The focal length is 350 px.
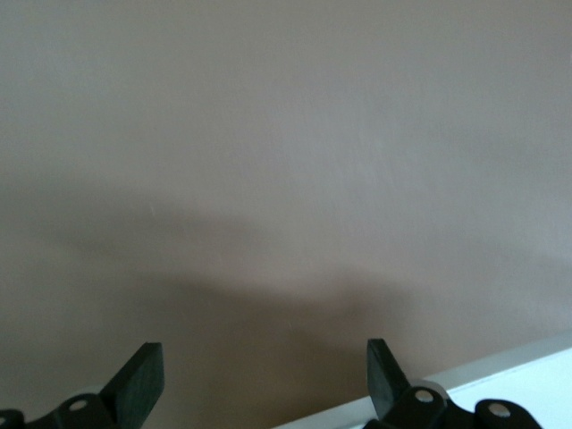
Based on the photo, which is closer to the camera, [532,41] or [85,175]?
[85,175]

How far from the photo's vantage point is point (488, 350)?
1.003 ft

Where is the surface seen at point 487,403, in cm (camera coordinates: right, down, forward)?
(5.8, 5.4, 10.0)

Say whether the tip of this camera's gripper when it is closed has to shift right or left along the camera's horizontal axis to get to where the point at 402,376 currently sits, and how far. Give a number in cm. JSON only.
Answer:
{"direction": "right", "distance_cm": 4.9}

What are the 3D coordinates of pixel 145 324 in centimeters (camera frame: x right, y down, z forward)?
(-11.3, 8.4, 27.0)

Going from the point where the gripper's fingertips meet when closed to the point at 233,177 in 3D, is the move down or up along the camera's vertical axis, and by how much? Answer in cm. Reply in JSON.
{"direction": "up", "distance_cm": 9.4}

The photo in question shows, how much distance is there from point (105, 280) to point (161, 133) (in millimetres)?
119

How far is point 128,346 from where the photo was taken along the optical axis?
27.1 cm

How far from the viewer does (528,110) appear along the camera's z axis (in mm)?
285

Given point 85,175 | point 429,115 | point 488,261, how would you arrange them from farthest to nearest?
point 488,261 → point 429,115 → point 85,175

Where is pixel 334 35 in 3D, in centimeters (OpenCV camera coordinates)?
(3.5, -13.9, 26.1)

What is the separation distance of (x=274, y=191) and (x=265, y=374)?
5.95 inches

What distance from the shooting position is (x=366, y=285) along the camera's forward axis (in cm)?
28.7

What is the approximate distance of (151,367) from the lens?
13.8 centimetres

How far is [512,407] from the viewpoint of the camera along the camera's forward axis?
9.5 centimetres

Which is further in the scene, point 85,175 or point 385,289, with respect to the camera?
point 385,289

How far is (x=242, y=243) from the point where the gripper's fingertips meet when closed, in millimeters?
118

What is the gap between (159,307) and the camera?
270mm

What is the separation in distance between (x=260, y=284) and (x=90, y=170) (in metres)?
0.153

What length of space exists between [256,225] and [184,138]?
0.278ft

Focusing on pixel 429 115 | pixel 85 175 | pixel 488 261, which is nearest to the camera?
pixel 85 175

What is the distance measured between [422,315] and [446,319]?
2.3 cm

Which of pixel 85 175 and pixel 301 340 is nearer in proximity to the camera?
pixel 85 175

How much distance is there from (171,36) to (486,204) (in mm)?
282

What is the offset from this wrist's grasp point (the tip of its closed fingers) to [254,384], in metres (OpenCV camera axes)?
(-0.018, 0.076, 0.122)

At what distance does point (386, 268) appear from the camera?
0.287 metres

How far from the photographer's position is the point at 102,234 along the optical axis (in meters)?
0.259
